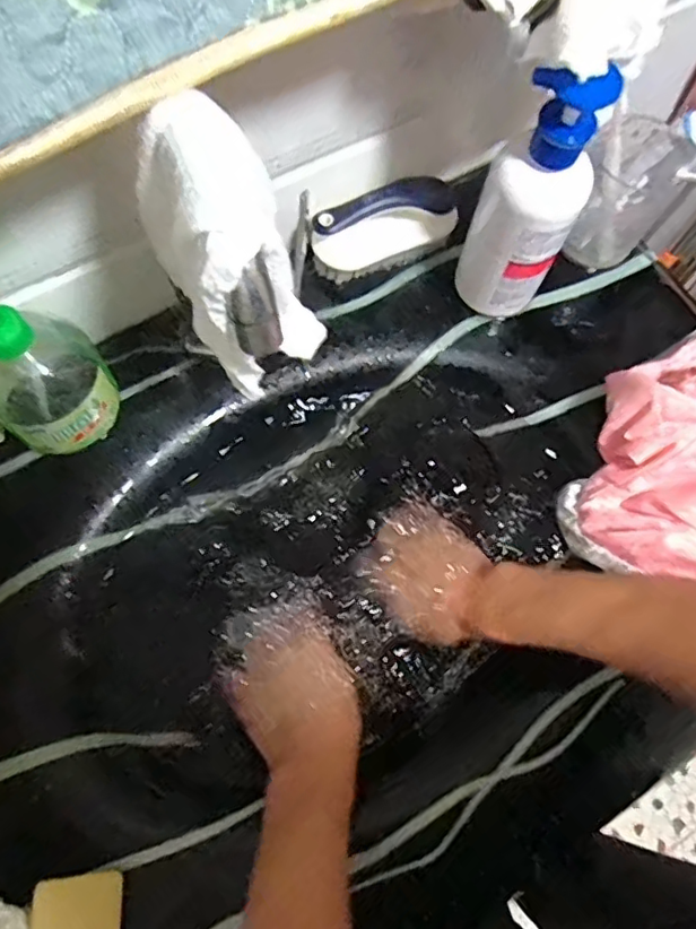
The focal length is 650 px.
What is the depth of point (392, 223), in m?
0.534
